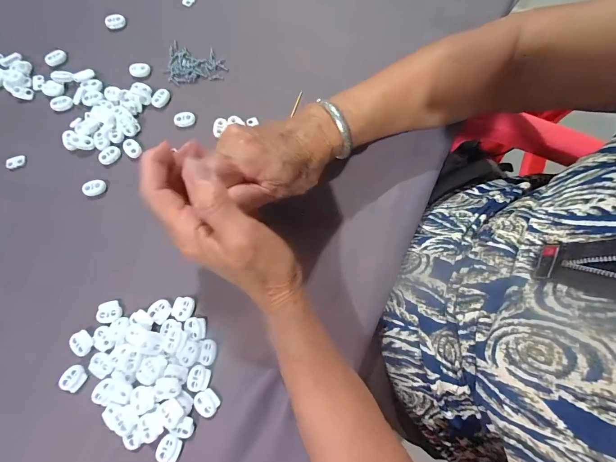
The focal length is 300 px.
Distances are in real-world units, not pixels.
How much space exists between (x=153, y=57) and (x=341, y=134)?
1.585 feet

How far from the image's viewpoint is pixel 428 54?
0.272m

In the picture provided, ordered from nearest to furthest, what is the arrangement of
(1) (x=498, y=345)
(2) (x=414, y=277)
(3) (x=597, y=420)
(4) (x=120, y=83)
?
(3) (x=597, y=420) → (1) (x=498, y=345) → (2) (x=414, y=277) → (4) (x=120, y=83)

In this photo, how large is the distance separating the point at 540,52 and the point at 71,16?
0.651 metres

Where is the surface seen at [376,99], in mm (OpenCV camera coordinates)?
(60, -116, 263)

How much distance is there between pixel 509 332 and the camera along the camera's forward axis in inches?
7.99

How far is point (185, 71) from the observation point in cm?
33.8

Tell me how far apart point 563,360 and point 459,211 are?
0.554 ft

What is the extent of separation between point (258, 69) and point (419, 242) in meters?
0.460

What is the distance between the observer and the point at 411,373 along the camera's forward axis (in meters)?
0.305

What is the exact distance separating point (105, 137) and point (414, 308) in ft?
1.207

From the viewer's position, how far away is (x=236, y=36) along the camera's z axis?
0.519 metres

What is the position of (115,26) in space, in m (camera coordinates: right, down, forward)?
(-0.229, -0.244, 0.356)

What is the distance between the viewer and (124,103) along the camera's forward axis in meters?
0.325

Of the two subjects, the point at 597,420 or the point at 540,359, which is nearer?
the point at 597,420

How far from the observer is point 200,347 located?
27.4cm

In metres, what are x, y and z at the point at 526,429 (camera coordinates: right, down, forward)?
(0.131, 0.119, 0.179)

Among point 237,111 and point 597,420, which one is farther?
point 237,111

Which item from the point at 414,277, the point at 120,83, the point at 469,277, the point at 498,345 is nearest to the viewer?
the point at 498,345

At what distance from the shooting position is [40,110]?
33.3 cm

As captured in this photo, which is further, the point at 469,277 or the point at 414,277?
the point at 414,277

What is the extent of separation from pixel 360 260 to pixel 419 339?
0.094 meters

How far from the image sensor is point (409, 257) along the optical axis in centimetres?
31.8
